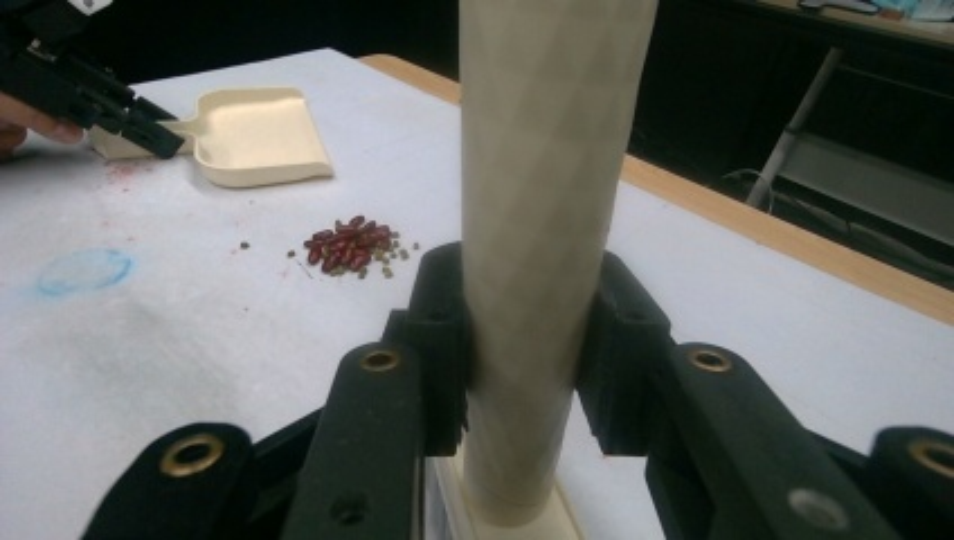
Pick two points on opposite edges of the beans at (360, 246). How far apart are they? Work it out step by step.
True size ≈ 6.2 cm
Edge pixels: (304, 246), (394, 246)
Size in the image = 394 - 304 = 90 px
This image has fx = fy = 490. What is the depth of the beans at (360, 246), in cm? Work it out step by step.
Distance = focal length · true size / size in the image = 490 · 6.2 / 90 = 33.8 cm
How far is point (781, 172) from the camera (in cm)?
150.9
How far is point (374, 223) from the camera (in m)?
0.366
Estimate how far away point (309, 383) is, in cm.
25.7
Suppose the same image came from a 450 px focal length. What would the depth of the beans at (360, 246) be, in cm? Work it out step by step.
Distance = focal length · true size / size in the image = 450 · 6.2 / 90 = 31.0 cm
